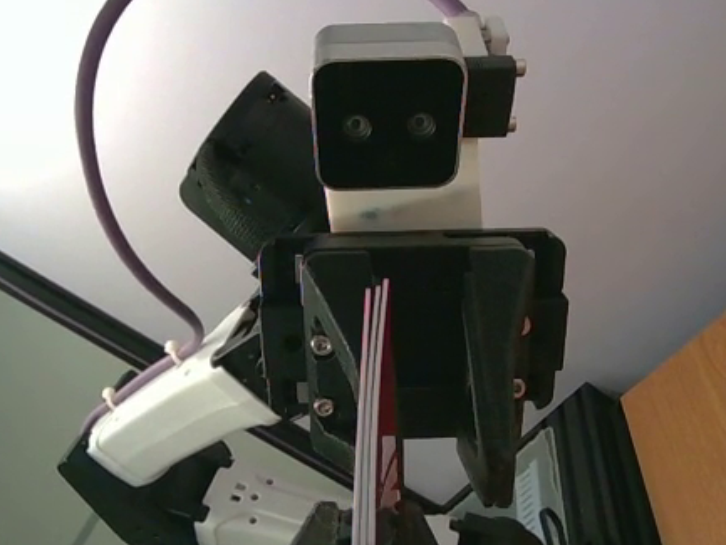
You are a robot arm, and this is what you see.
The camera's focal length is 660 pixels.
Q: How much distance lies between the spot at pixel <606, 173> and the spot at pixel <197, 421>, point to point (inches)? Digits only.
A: 17.9
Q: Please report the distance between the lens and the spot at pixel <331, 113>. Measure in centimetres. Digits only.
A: 18.6
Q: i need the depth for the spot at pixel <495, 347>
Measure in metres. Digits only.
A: 0.164
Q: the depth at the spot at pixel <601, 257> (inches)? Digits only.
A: 26.9
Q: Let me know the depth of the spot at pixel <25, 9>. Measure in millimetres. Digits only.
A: 628
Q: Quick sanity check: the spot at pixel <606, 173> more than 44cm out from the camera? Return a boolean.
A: true
